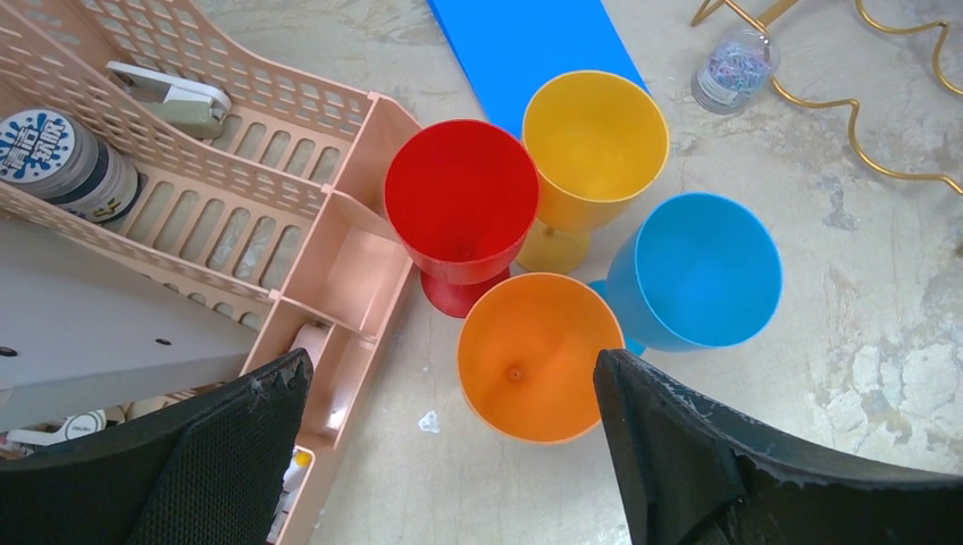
In image pixel coordinates, with x growing rightward, does the orange cup at pixel [539, 324] have a smaller x value than the blue cup at pixel [691, 290]?
yes
If the robot turns its camera a little to the left, does the blue cup at pixel [691, 290] move toward the middle of the view?
no
